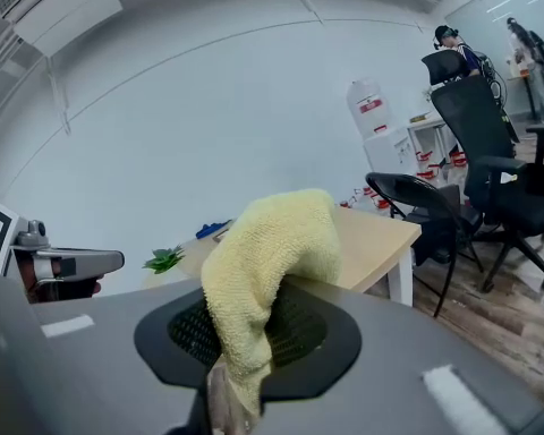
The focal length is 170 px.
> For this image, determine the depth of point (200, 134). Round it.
103 cm
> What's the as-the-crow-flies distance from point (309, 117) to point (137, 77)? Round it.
142 cm
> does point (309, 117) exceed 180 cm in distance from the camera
No
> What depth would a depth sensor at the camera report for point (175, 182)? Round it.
106 cm
